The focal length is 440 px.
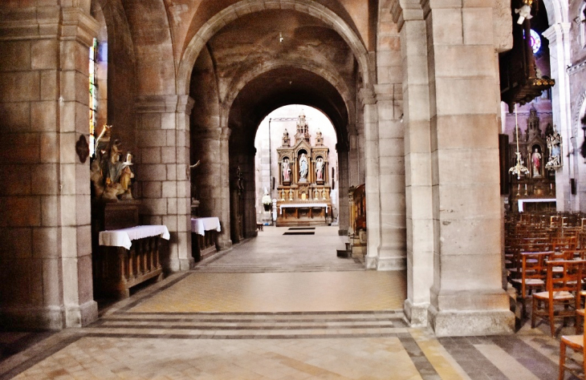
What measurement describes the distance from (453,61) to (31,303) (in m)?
6.15

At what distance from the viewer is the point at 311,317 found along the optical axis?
20.1 ft

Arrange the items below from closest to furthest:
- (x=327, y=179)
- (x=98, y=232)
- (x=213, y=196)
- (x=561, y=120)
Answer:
(x=98, y=232) < (x=213, y=196) < (x=561, y=120) < (x=327, y=179)

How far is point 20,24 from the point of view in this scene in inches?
230

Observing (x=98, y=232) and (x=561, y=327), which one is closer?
(x=561, y=327)

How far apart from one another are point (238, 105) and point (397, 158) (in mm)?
10496

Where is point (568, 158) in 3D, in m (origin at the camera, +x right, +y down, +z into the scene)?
(12.97, -1.49, 20.80)

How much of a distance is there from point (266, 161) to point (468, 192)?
25243 millimetres

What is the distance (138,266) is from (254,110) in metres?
13.4

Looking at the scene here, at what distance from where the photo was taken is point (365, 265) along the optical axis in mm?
10430

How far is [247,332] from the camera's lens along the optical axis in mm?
5508

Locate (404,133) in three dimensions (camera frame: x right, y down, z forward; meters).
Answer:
(1.48, -0.75, 5.84)

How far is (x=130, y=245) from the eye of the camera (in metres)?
7.38

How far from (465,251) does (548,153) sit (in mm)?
23803

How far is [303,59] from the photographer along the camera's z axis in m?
15.4

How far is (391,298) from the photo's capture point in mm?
7078

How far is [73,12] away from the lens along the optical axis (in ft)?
19.2

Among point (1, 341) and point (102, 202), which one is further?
point (102, 202)

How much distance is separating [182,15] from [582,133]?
748 inches

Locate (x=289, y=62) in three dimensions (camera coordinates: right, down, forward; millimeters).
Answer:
(-126, -4439, 15422)

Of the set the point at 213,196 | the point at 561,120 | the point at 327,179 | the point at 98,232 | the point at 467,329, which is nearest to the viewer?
the point at 467,329

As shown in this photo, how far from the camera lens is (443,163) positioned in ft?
17.0

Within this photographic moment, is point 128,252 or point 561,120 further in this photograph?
point 561,120
